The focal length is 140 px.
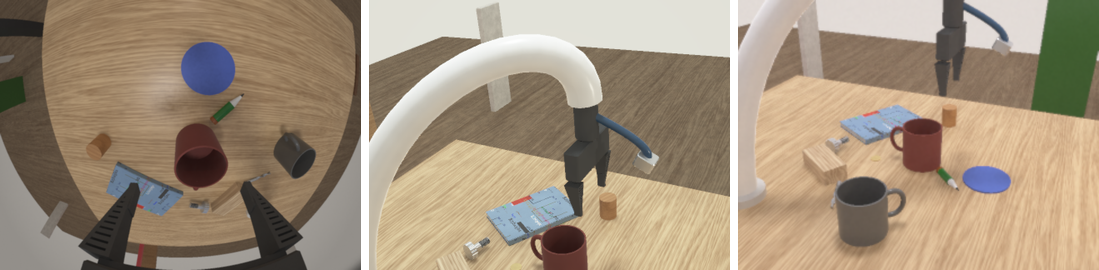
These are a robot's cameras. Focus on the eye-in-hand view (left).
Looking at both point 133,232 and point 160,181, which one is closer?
point 160,181

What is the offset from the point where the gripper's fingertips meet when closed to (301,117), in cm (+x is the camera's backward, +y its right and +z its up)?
(-16.0, 31.4, 9.5)

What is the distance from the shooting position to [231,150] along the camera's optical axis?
0.318 m

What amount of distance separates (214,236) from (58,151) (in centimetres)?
210.8

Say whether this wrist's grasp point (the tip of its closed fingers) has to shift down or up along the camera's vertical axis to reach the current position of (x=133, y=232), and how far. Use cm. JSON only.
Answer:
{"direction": "down", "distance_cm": 40.3}

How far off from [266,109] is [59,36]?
0.527 metres

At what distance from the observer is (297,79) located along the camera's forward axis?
0.237m

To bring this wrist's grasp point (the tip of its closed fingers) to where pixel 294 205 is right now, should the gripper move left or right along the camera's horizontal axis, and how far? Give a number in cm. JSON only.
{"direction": "right", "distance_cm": 55.1}

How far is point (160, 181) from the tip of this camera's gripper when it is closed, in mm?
258

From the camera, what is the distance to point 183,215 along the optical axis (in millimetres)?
431

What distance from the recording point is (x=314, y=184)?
0.409 m

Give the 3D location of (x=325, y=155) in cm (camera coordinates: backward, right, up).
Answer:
(-33.9, 57.4, -8.2)

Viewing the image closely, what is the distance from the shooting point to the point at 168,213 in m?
0.426

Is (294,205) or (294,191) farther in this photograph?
(294,205)

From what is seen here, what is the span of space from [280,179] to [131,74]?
1.709ft

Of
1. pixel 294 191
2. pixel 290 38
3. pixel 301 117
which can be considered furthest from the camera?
pixel 294 191

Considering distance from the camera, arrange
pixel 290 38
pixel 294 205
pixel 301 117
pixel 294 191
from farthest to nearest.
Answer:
pixel 294 205 > pixel 294 191 > pixel 301 117 > pixel 290 38

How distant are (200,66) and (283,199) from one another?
0.580 metres

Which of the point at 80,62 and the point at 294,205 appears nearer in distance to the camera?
the point at 80,62

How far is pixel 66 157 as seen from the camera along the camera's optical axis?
333 millimetres

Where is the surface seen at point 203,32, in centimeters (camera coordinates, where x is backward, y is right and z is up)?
(-21.0, 4.3, 19.1)

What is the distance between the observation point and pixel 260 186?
1.237 feet

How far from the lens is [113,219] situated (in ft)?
0.249

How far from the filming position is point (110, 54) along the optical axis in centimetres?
22.3

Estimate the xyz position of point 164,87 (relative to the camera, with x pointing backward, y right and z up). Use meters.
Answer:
(-0.257, -0.031, 0.091)

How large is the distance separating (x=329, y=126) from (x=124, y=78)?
0.631 metres

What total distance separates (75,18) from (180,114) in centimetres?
34.6
